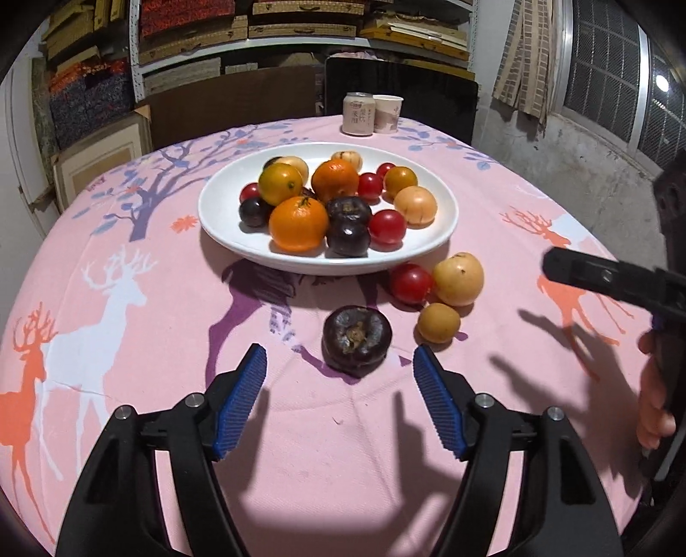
In the real scene, pixel (224, 70) and pixel (157, 204) are separated by 114.1 cm, point to point.
Comparing how far pixel (494, 332) and pixel (150, 253) are from the camera, the farther is pixel (150, 253).
The segment joining pixel (150, 253) and pixel (392, 347) has a length of 23.8 cm.
Between pixel (455, 365) and pixel (288, 239), the distance is 14.6 cm.
